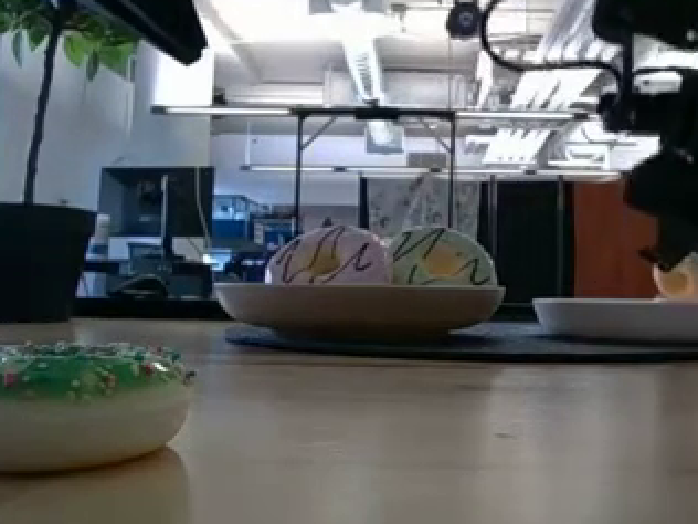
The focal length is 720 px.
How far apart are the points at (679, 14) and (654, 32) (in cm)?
2.0
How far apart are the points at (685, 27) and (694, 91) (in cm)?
4.2
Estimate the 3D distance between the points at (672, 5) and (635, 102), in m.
0.065
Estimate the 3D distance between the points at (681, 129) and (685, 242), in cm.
8.3
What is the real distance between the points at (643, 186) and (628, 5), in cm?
11.8
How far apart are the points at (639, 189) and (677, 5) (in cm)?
11.6
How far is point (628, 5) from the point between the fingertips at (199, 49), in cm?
26.6
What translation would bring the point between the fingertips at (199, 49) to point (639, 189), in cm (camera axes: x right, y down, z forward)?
24.7, 6.8, 7.3
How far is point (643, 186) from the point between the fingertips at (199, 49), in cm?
26.8
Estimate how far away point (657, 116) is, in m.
0.482
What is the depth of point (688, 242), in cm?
50.8
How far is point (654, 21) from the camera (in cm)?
45.8
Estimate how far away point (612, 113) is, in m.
0.490
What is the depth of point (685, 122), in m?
0.483
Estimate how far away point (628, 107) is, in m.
0.482
